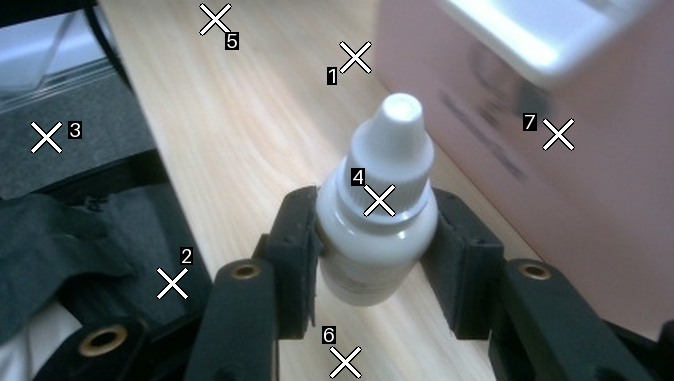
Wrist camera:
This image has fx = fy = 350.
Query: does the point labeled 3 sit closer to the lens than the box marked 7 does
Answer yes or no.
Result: No
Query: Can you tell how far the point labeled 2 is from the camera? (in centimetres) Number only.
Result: 27.0
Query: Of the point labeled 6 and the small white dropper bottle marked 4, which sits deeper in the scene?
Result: point labeled 6
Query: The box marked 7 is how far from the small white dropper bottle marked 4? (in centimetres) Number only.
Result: 9.0
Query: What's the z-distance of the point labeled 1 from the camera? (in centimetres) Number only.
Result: 23.9
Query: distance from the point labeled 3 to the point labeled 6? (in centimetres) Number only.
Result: 127.1
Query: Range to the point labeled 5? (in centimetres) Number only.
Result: 25.8
